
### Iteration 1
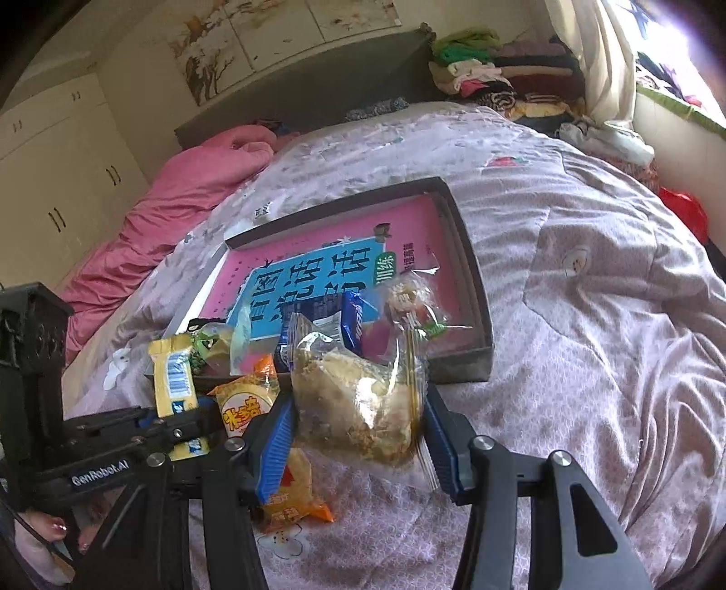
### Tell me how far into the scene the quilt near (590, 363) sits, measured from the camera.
In camera coordinates, the quilt near (590, 363) has a depth of 4.8 in.

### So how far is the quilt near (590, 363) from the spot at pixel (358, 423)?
The segment joining the quilt near (590, 363) and the spot at pixel (358, 423) has a length of 5.6 in.

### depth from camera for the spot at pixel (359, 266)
From the lens, the spot at pixel (359, 266) is about 9.9 in away.

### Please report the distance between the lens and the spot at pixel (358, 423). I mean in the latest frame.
Relative to the camera, the spot at pixel (358, 423) sits at a depth of 3.6 in.


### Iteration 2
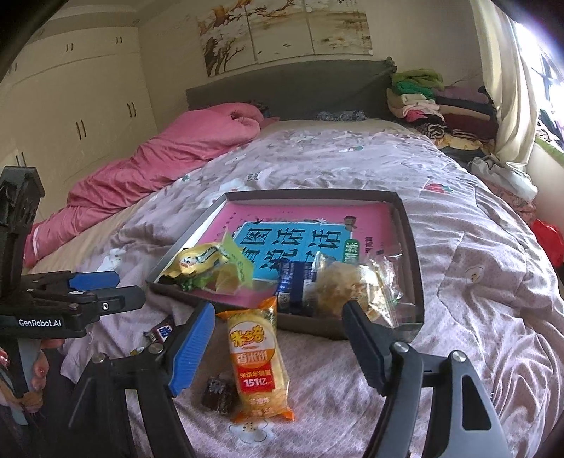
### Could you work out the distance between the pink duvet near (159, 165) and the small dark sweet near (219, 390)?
The segment joining the pink duvet near (159, 165) and the small dark sweet near (219, 390) has a length of 30.0 in.

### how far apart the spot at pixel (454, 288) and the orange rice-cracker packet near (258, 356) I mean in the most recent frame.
Between the spot at pixel (454, 288) and the orange rice-cracker packet near (258, 356), the distance is 8.8 in.

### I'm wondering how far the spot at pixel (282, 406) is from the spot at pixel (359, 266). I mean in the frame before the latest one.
Going straight from the spot at pixel (359, 266) to the spot at pixel (282, 406) covers 6.9 in.

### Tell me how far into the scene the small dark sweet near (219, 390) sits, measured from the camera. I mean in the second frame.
The photo places the small dark sweet near (219, 390) at a depth of 5.2 in.

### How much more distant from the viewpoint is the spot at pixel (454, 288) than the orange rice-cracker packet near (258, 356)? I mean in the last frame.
The depth offset of the spot at pixel (454, 288) relative to the orange rice-cracker packet near (258, 356) is 1.8 in.

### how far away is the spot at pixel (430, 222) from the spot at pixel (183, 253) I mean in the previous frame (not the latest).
Measured point to point, the spot at pixel (183, 253) and the spot at pixel (430, 222) are 20.4 in apart.

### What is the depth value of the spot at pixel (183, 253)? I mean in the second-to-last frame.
The camera's distance to the spot at pixel (183, 253) comes out to 19.9 in.

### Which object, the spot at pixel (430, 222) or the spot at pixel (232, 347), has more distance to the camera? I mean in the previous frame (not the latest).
As for the spot at pixel (430, 222) and the spot at pixel (232, 347), the farther away is the spot at pixel (430, 222).

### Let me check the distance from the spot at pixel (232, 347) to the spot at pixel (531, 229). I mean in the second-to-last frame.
The spot at pixel (531, 229) lies at a distance from the spot at pixel (232, 347) of about 10.0 in.

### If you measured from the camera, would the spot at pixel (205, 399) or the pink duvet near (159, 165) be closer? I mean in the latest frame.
Weighing the spot at pixel (205, 399) against the pink duvet near (159, 165) for camera distance, the nearer is the spot at pixel (205, 399).

